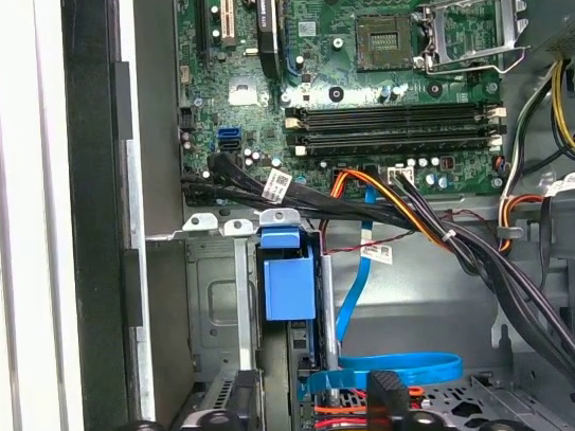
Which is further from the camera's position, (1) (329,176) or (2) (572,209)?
(1) (329,176)

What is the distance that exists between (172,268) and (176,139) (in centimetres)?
9.4

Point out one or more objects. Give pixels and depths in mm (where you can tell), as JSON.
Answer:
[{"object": "blue cable", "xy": [395, 366]}, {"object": "disk", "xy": [288, 285], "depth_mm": 179}]

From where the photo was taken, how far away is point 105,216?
165 millimetres

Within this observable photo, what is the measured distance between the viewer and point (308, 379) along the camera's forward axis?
0.602 feet

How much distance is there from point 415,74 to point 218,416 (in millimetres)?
291

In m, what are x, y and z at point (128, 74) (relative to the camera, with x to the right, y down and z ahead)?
(-0.065, -0.058, 0.172)

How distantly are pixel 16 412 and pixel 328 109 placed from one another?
1.162 ft

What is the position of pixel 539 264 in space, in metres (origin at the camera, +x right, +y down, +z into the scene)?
(0.156, 0.030, 0.258)

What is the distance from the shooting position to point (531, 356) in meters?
0.301

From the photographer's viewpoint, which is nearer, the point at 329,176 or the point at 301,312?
the point at 301,312

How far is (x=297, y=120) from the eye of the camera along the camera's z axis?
308mm

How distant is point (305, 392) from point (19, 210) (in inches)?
11.52

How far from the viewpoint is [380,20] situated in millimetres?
323

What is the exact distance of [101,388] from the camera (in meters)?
0.163

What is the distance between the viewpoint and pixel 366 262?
271 millimetres

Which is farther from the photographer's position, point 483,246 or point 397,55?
point 397,55

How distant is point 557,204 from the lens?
25.0 centimetres
